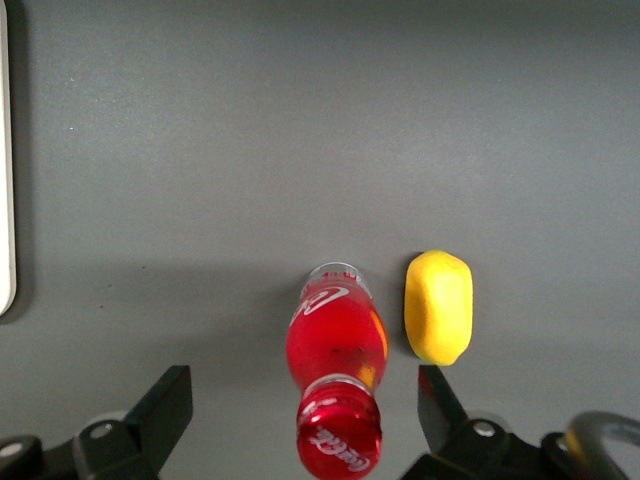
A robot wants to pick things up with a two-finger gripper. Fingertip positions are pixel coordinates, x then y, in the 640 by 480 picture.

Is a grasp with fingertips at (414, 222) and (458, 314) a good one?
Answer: No

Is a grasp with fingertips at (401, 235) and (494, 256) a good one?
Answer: No

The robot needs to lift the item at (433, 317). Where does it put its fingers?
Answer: [[392, 303], [476, 303]]

